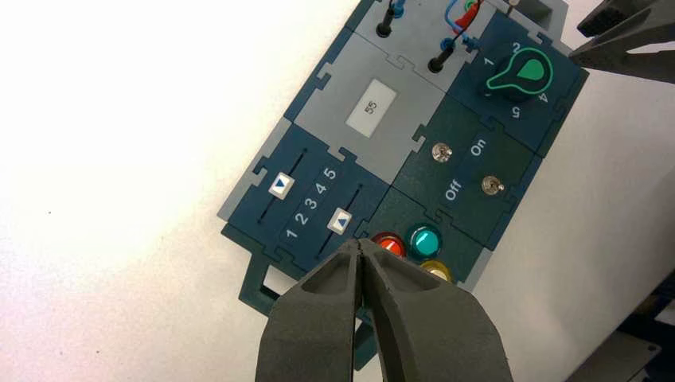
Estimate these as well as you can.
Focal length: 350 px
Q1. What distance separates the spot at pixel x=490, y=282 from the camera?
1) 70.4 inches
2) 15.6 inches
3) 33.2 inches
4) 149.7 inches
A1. 2)

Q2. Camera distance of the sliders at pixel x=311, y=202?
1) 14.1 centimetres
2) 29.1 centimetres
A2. 2)

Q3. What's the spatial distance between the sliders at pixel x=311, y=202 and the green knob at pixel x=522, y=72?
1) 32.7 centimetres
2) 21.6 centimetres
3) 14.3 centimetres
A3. 2)

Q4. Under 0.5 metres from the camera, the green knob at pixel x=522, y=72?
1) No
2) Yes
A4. 2)

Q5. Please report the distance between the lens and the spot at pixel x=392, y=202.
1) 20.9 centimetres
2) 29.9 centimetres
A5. 2)

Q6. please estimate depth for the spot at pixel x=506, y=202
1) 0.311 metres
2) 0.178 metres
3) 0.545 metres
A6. 1)

